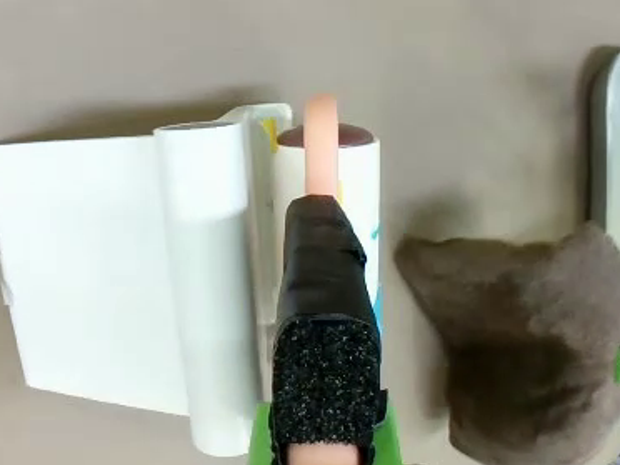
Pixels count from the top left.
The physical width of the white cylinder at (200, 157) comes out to 1 inch.
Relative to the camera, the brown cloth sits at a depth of 11 inches.
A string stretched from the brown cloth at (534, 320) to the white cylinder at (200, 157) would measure 8 inches.
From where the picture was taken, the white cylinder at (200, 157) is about 7 inches away.
